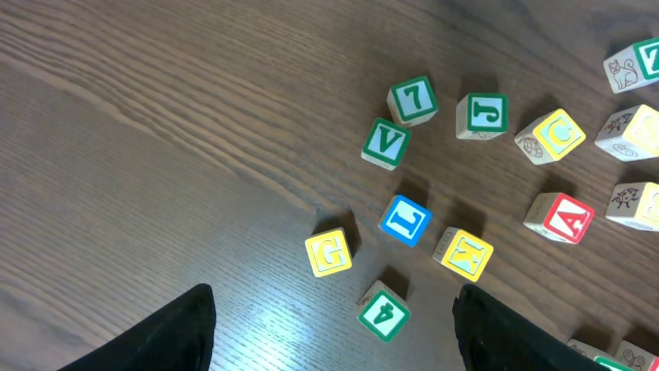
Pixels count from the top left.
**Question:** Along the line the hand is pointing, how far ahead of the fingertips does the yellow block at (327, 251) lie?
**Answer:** 13.6 centimeters

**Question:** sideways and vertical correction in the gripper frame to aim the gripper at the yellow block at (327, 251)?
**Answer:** Left 0.2 centimeters and down 8.5 centimeters

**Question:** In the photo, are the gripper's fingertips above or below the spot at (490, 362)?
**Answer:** Above

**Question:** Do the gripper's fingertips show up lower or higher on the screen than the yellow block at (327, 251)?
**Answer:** Lower

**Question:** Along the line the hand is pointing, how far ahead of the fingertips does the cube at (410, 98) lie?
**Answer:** 19.1 centimeters

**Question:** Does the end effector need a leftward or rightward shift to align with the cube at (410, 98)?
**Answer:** Right

